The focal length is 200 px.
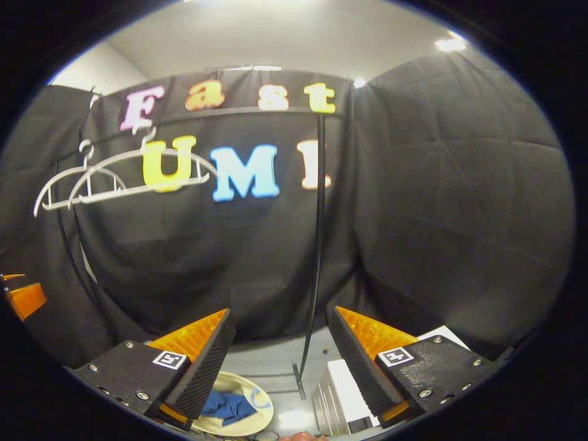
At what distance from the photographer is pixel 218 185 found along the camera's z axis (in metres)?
0.92

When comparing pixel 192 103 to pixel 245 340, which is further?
pixel 245 340

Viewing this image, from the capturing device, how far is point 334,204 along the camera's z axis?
1.07 meters

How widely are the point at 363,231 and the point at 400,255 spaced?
0.28 meters

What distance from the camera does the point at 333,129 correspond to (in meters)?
1.01

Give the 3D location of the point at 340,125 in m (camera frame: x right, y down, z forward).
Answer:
(0.281, -0.636, 1.018)

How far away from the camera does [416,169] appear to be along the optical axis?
67.7 cm

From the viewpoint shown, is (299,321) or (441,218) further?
(299,321)

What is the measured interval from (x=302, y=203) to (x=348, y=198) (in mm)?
268

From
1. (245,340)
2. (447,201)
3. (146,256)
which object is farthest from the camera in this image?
(245,340)

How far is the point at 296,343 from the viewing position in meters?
1.07

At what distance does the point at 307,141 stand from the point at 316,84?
19.59 inches

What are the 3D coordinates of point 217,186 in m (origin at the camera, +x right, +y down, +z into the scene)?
(-0.380, -0.196, 0.917)

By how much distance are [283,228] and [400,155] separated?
0.72 m

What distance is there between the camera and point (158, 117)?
759 mm

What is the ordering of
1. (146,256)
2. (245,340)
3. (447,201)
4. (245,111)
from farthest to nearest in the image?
1. (245,340)
2. (146,256)
3. (447,201)
4. (245,111)

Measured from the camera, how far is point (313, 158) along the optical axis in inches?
40.46

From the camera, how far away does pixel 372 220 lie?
36.87 inches

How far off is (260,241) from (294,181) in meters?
0.40

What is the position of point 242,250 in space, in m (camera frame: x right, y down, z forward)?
(-0.262, 0.177, 0.974)

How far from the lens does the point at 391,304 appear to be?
2.572 feet

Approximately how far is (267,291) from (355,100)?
56.21 inches

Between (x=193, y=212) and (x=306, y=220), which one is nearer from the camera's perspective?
(x=193, y=212)
